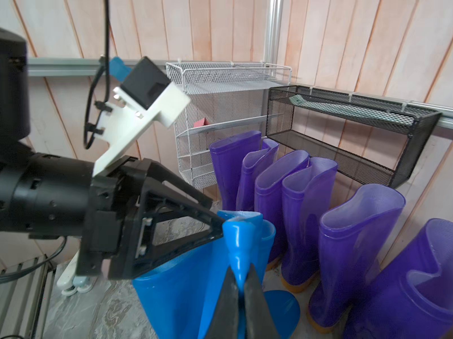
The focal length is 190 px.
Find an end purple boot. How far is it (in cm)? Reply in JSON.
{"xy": [357, 225], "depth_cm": 24.9}
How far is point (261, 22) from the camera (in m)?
0.614
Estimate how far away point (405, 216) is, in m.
0.458
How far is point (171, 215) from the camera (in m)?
0.189
